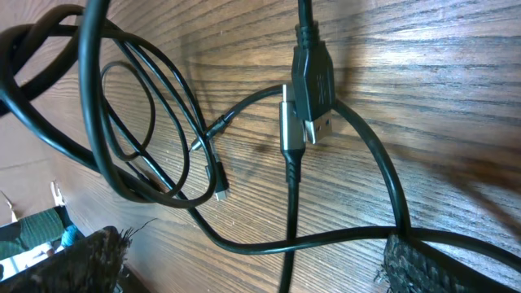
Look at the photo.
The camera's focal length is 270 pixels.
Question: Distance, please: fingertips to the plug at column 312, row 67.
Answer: Approx. 65 millimetres

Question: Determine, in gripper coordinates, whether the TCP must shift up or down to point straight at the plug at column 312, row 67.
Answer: Up

